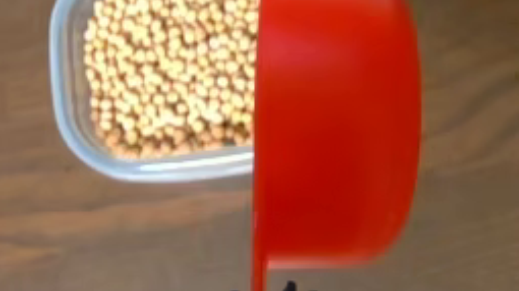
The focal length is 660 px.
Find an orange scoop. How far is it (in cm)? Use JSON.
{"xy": [338, 70], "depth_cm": 9.5}
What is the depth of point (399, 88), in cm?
9.7
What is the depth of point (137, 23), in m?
0.347
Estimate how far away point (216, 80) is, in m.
0.334
